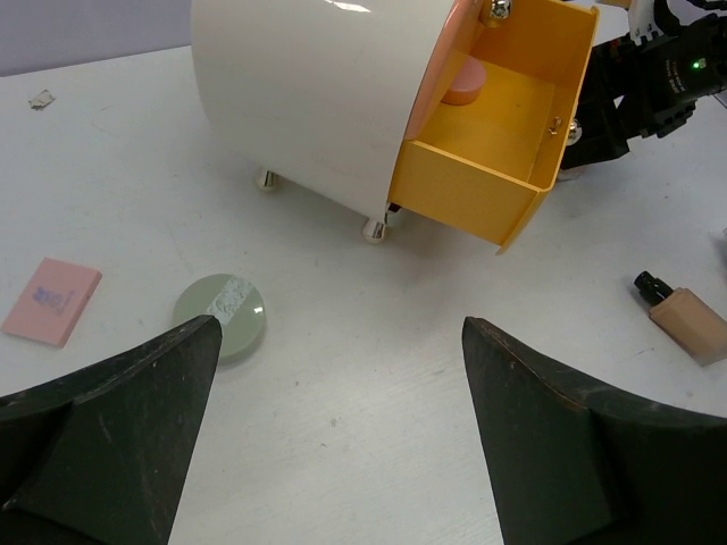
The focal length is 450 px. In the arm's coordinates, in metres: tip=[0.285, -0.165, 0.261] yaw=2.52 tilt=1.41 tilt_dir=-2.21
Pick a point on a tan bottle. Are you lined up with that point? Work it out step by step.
Tan bottle: at (690, 324)
Going straight down, the gripper lands at: (315, 447)
Error right in the image ≈ 0.341 m
Error up in the image ≈ 0.109 m
Image right, in the arm's axes = (cos(yaw), sin(yaw)) = (cos(2.52), sin(2.52)) = (-0.813, 0.582)
Image up, in the arm's axes = (-sin(yaw), cos(yaw)) = (-0.582, -0.813)
Move = error right × image right + error up × image up = 0.341 × (-0.813, 0.582) + 0.109 × (-0.582, -0.813) = (-0.341, 0.110) m
New position = tip + move = (0.285, -0.165) + (-0.341, 0.110) = (-0.056, -0.055) m
Distance to move = √((-0.341)² + 0.110²) = 0.358 m
Lined up (within 0.02 m)? 0.358 ≥ 0.02, so no
